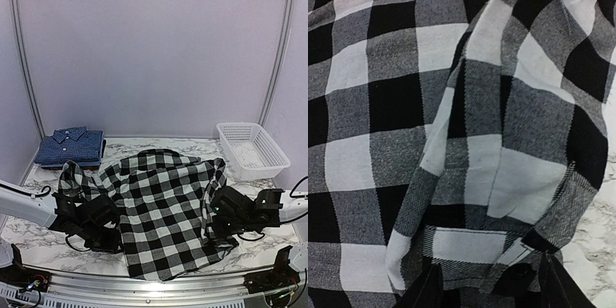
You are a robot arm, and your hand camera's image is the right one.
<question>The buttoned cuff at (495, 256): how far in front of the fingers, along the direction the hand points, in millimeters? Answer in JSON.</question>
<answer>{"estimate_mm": 25}</answer>
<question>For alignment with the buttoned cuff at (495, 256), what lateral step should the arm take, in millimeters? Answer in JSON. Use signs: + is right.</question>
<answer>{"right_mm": 6}</answer>
